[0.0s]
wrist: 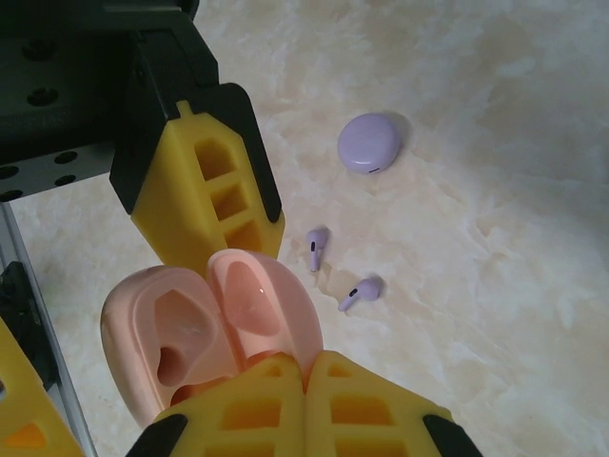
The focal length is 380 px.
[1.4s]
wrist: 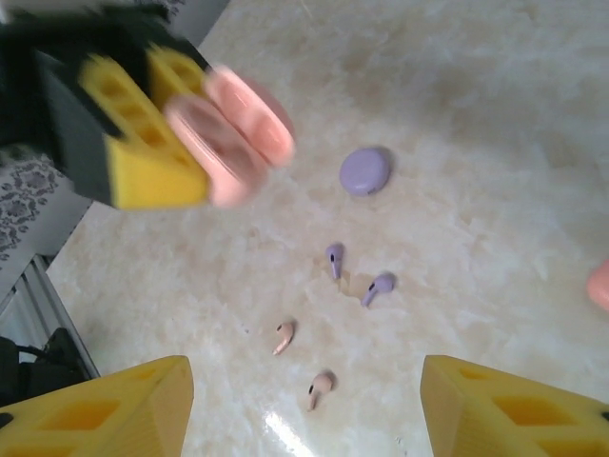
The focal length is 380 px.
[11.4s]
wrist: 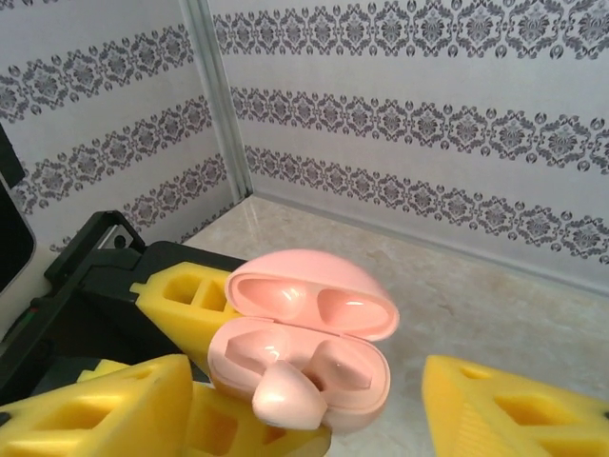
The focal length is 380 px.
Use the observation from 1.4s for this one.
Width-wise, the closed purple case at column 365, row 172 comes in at 50 millimeters.
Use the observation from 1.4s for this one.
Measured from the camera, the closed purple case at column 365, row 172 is 360 millimeters away.
